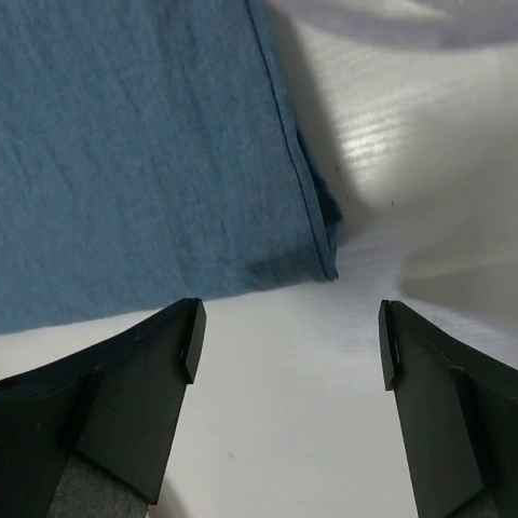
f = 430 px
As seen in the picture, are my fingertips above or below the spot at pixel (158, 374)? The fingertips appear above the spot at pixel (158, 374) in the picture.
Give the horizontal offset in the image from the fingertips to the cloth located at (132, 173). For the cloth: 0.071 metres to the left.
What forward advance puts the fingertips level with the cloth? Looks like 0.066 metres.
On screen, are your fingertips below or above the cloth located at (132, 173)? In the image, the fingertips are below the cloth located at (132, 173).
